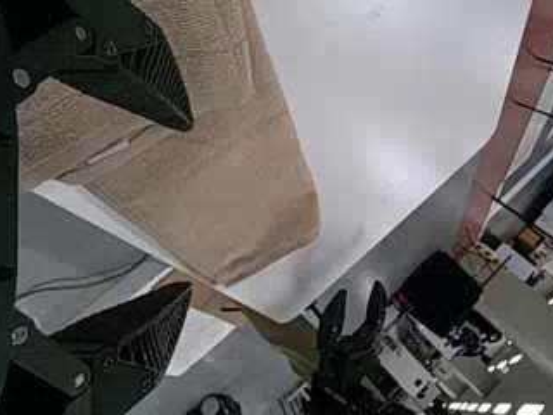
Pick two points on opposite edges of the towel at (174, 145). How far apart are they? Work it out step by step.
Real span ≈ 17.4 cm
Edge pixels: (69, 182), (286, 107)
Span in the image = √((286 − 69)² + (182 − 107)²) = 230 px
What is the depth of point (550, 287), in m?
7.600
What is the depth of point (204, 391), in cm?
269.4
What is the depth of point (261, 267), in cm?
48.0
